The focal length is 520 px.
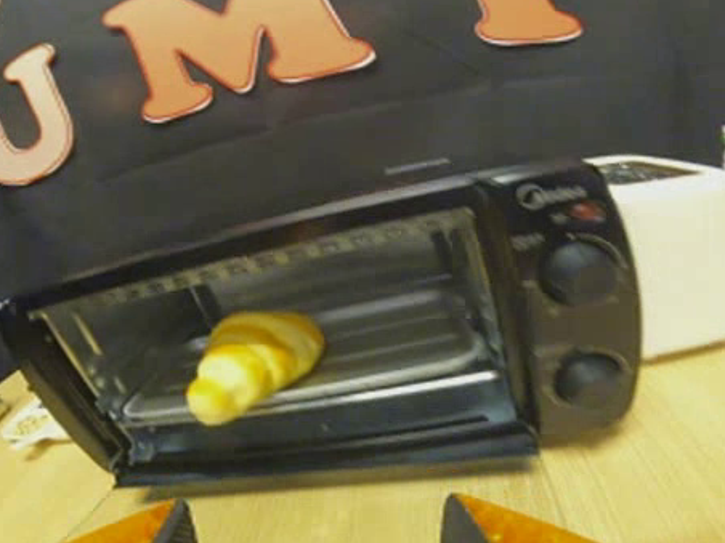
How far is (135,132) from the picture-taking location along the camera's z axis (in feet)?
2.428

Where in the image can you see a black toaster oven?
[395,205]

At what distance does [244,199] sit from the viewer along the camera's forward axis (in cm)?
77.4

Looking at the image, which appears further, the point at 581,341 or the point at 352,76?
the point at 352,76

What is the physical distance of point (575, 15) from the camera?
627 mm

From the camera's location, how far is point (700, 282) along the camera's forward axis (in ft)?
1.035

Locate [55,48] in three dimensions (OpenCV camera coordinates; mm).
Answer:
(-504, -456, 686)

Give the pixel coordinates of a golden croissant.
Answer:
[252,361]

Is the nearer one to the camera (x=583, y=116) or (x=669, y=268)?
(x=669, y=268)

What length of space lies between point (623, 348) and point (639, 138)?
598 mm

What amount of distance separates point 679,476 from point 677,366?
0.127 m

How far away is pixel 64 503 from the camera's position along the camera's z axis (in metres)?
0.353

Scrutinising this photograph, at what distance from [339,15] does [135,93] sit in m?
0.343

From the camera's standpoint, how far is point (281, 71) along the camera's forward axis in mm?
694

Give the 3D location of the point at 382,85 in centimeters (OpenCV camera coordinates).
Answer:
(3.3, -30.4, 69.2)

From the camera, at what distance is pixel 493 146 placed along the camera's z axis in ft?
2.347

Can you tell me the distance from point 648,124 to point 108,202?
0.884m

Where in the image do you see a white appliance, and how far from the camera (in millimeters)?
(692, 266), 313 millimeters

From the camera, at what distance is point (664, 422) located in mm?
278
